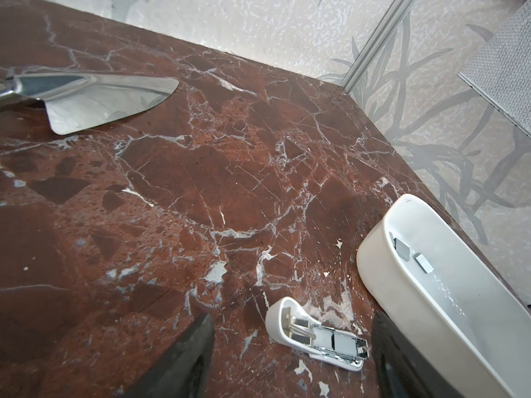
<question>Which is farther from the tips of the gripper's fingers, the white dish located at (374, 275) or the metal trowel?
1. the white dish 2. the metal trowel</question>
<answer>2</answer>
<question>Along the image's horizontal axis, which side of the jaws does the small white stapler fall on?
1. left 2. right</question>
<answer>2</answer>
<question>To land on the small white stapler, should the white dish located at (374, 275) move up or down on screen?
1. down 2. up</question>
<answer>1</answer>
